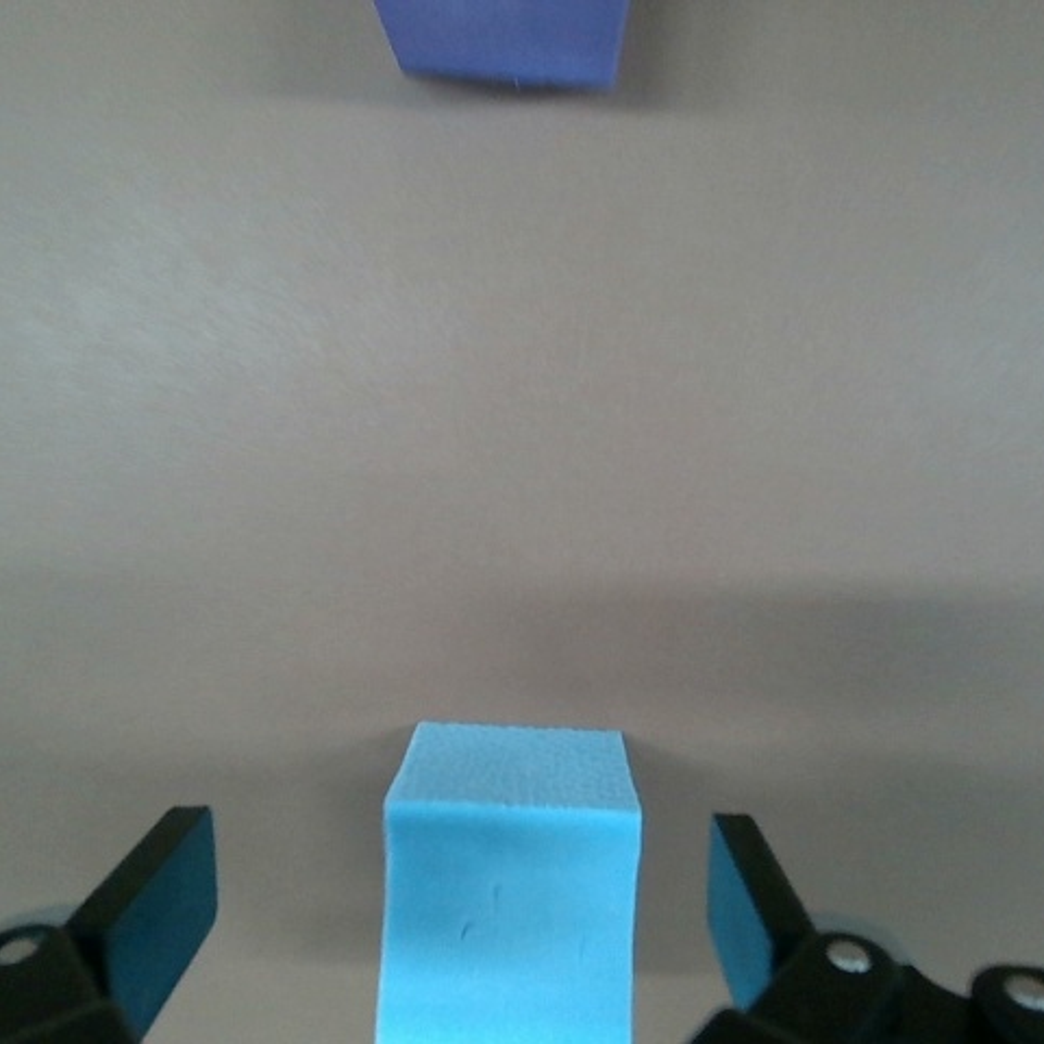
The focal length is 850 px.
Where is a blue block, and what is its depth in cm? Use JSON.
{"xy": [512, 825], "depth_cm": 19.0}
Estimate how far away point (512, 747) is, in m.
0.231
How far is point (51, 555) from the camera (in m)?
0.244
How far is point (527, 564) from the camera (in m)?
0.242
